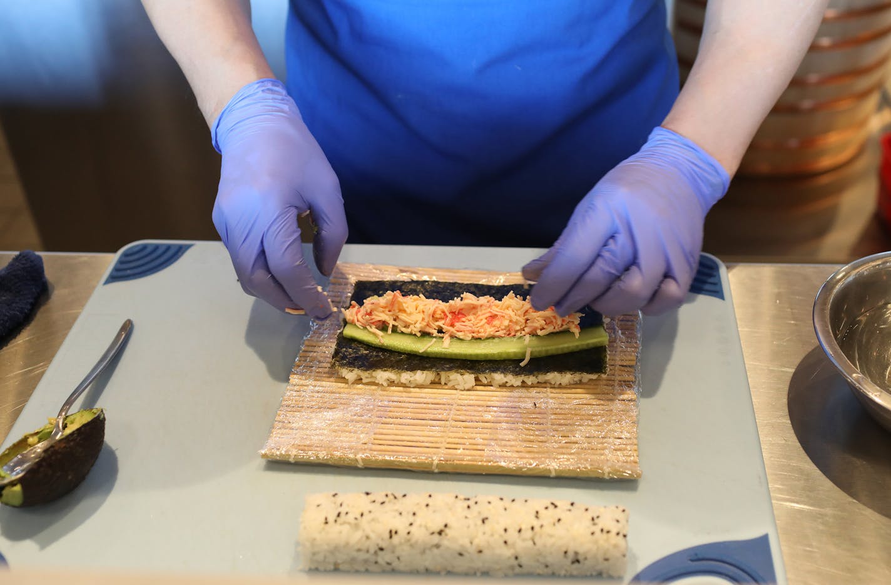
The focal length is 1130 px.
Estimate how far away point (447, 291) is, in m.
0.796
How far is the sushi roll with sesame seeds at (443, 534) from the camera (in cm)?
68.8
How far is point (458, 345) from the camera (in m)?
0.798
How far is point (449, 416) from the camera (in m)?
0.759
